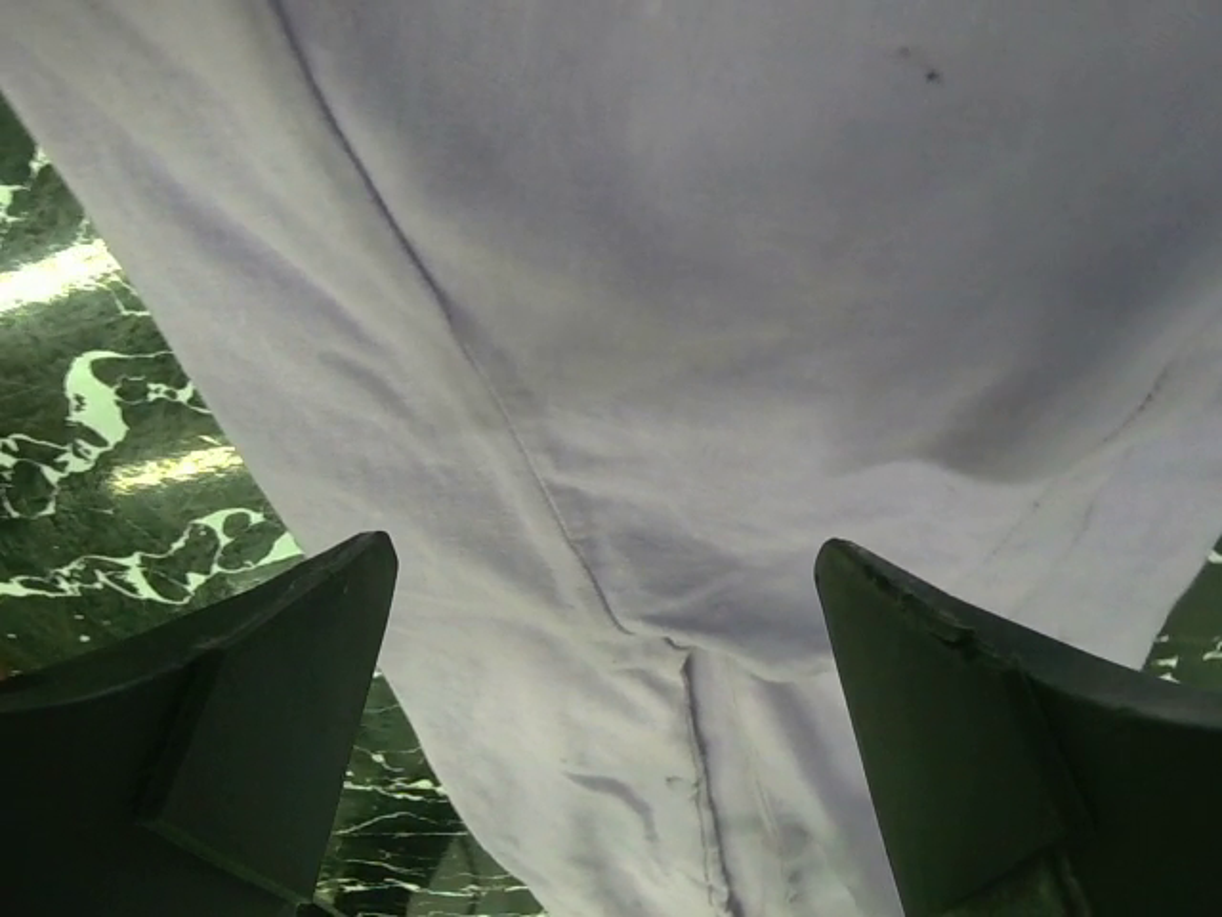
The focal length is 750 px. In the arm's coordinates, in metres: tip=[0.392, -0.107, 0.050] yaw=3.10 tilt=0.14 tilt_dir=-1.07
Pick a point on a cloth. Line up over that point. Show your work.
Cloth: pixel (613, 300)
Where the gripper would land: (618, 434)
Gap right in the picture ≈ -0.001 m
Gap up in the picture ≈ 0.036 m
Picture right, in the arm's axes = (cos(yaw), sin(yaw)) = (cos(3.10), sin(3.10)) = (-0.999, 0.042)
Picture up, in the arm's axes = (-sin(yaw), cos(yaw)) = (-0.042, -0.999)
Move = gap right × picture right + gap up × picture up = -0.001 × (-0.999, 0.042) + 0.036 × (-0.042, -0.999) = (-0.001, -0.036) m
Target = tip + move = (0.392, -0.107) + (-0.001, -0.036) = (0.391, -0.143) m
Distance to move = √((-0.001)² + (-0.036)²) = 0.036 m
Lined up already (within 0.02 m)? 0.036 ≥ 0.02, so no
